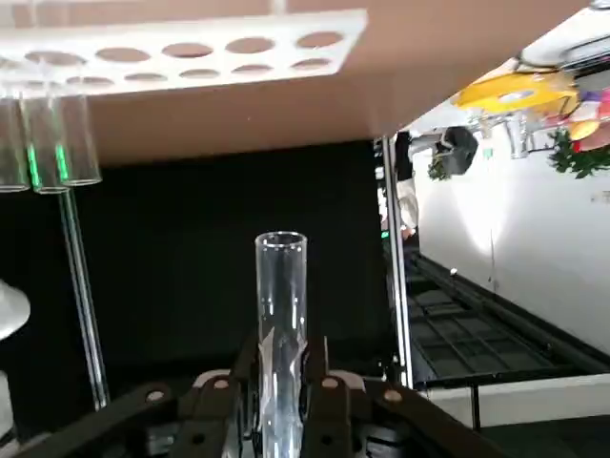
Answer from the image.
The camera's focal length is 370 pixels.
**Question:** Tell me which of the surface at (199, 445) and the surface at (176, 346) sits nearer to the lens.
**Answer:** the surface at (199, 445)

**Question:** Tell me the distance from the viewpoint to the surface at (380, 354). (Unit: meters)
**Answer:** approx. 1.37 m

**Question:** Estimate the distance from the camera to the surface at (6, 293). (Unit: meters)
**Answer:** approx. 0.72 m

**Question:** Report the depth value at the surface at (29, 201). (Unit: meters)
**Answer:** approx. 1.27 m

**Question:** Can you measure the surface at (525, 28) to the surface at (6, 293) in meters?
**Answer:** approx. 0.97 m

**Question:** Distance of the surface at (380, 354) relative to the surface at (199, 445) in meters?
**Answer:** approx. 1.39 m

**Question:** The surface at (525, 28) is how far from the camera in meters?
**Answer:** approx. 0.43 m

